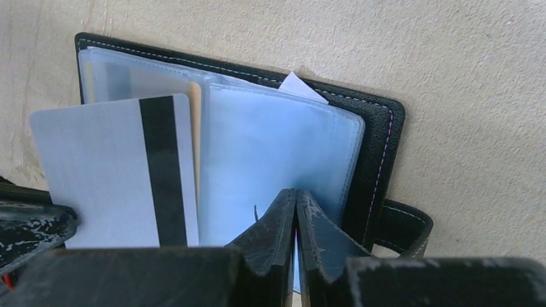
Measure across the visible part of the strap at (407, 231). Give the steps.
Real size ~ 1.9 cm
Edge pixels: (377, 222), (427, 238)
Apparent size = sqrt((427 - 377)**2 + (238 - 222)**2) = 52 px
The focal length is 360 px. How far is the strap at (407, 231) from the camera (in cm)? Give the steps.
Depth = focal length * real size / apparent size = 360 * 1.9 / 52 = 13.2 cm
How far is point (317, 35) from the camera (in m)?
0.129
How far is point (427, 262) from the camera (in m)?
0.033
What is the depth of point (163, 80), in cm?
15.2
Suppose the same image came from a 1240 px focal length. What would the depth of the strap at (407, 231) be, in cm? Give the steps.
Depth = focal length * real size / apparent size = 1240 * 1.9 / 52 = 45.3 cm
